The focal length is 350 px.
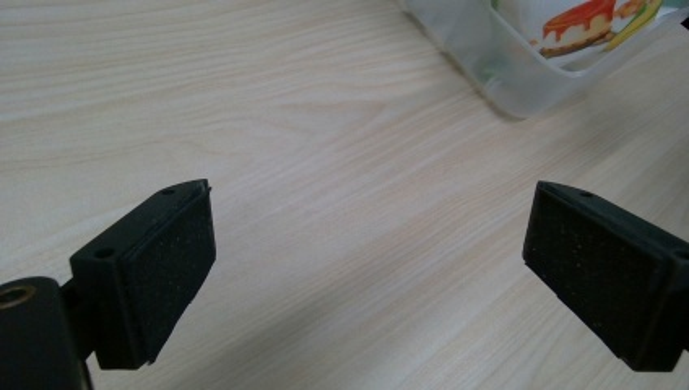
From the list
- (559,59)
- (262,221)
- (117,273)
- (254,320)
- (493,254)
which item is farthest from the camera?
(559,59)

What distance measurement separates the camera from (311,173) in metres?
0.185

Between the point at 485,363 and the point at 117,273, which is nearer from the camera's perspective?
the point at 117,273

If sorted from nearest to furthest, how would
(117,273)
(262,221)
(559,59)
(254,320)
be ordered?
(117,273)
(254,320)
(262,221)
(559,59)

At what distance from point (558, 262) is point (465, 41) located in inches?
8.53

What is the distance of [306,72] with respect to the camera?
0.222 meters

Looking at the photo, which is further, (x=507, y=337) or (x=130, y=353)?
(x=507, y=337)

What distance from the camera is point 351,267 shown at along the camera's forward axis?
166 mm

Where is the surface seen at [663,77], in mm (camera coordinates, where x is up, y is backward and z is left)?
(124, -366, -333)

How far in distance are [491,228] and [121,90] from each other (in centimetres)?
21.2

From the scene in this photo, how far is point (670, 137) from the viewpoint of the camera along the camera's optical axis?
12.15 inches

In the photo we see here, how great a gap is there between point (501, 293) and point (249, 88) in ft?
0.581

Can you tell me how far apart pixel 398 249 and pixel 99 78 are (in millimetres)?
175

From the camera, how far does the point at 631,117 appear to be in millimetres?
307

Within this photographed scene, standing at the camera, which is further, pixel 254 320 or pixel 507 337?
pixel 507 337

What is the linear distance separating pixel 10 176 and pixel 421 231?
0.185 metres

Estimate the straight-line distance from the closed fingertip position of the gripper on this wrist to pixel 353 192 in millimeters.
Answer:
76

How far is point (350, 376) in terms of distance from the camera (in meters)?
0.143

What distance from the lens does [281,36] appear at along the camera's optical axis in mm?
232

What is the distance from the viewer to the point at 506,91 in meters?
0.241

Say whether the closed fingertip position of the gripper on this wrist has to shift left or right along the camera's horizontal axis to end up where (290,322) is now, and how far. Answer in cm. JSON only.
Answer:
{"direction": "left", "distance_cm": 3.3}

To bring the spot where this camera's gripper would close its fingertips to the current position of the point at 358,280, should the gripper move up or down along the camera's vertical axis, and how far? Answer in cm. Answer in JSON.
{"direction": "down", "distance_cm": 3.7}

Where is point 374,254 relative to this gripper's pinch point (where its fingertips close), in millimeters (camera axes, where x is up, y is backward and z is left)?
(-27, -61, -5)

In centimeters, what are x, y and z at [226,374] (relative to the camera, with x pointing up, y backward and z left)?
(-6.7, -13.1, 4.4)

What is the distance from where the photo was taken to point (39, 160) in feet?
0.492

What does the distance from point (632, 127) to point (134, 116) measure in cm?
37.4

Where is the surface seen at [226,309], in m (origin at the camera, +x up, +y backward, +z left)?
(-0.046, -0.142, 0.048)
